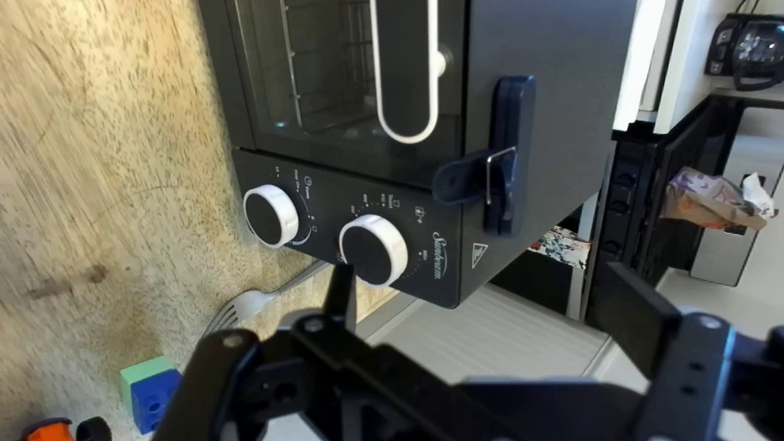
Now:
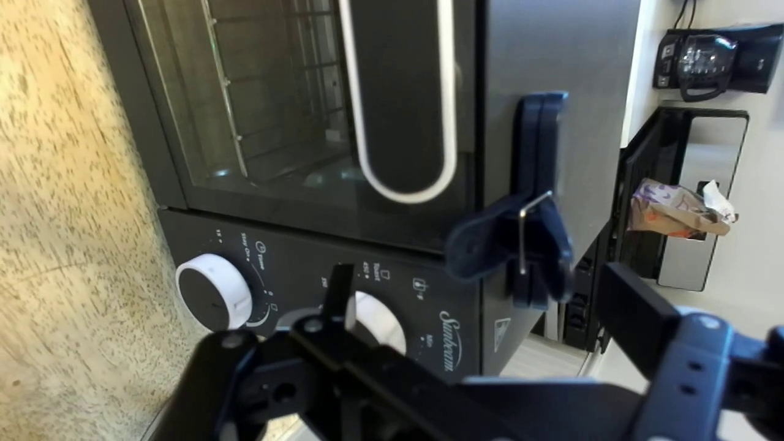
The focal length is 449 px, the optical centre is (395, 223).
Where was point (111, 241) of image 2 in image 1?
[196, 171]
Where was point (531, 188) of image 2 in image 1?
[502, 145]
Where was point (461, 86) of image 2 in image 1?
[452, 65]
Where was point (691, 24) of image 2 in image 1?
[754, 9]
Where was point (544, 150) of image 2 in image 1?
[513, 118]
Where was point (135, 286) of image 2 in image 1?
[210, 208]
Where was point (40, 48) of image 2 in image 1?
[158, 21]
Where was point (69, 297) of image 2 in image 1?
[165, 211]
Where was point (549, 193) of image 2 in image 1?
[513, 148]
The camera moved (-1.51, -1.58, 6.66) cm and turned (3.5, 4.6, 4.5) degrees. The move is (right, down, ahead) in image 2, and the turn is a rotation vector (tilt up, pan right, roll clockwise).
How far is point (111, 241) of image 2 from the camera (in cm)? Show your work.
Match in image 1: (196, 171)
Lens distortion: small
With the camera's turn undone = (196, 171) rotated by (-3.5, -4.6, -4.5) degrees = (150, 215)
Disparity in x = 150 - 111 = 39 px
Pixels from centre = 150 - 395 = -245 px
Depth = (focal length × move right - pixels from centre × move ahead) / disparity = (449 × (-1.51) - (-245) × 6.66) / 39 = (-677.99 - (-1631.7)) / 39 = 953.71 / 39 = 24.5 cm
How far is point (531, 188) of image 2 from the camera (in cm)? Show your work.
Match in image 1: (502, 145)
Lens distortion: small
With the camera's turn undone = (502, 145) rotated by (-3.5, -4.6, -4.5) degrees = (459, 167)
Disparity in x = 459 - 531 = -72 px
Pixels from centre = 459 - 395 = 64 px
Depth = (focal length × move right - pixels from centre × move ahead) / disparity = (449 × (-1.51) - 64 × 6.66) / (-72) = (-677.99 - 426.24) / (-72) = -1104.23 / (-72) = 15.3 cm
